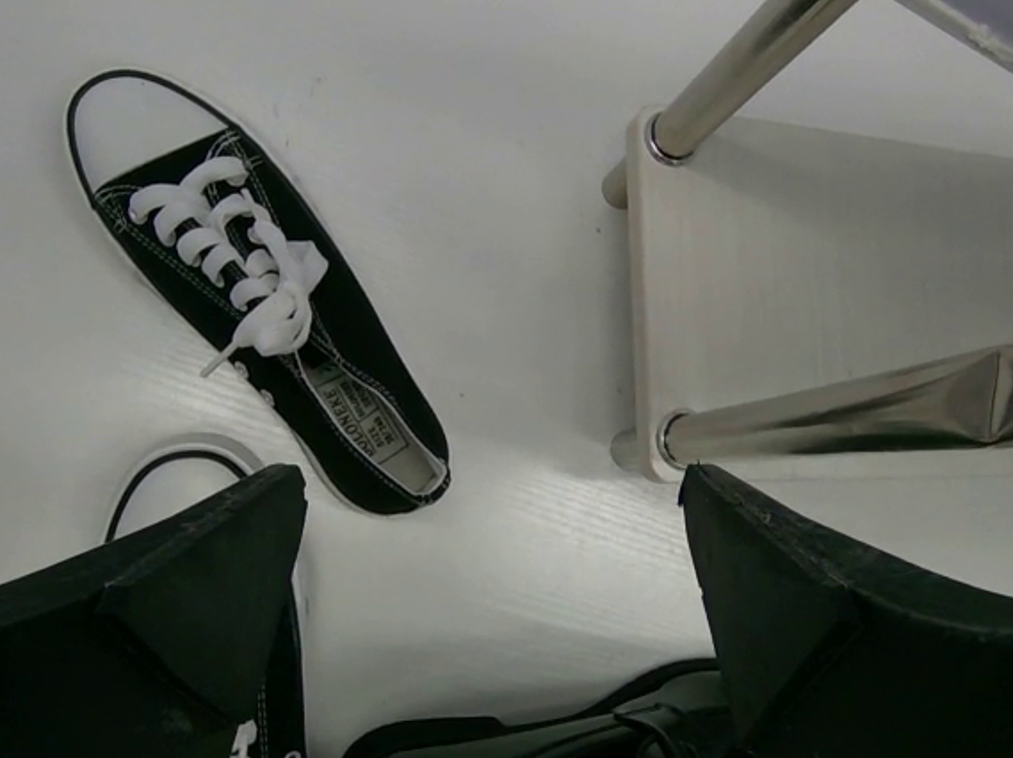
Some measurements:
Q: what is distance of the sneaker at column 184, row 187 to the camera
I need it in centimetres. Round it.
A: 31 centimetres
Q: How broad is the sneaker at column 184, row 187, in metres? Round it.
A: 0.08 metres
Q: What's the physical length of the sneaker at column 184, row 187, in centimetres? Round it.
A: 27 centimetres
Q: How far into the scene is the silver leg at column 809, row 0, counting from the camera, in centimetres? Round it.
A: 25 centimetres
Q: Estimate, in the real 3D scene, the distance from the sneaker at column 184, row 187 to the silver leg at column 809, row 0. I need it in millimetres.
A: 265 millimetres
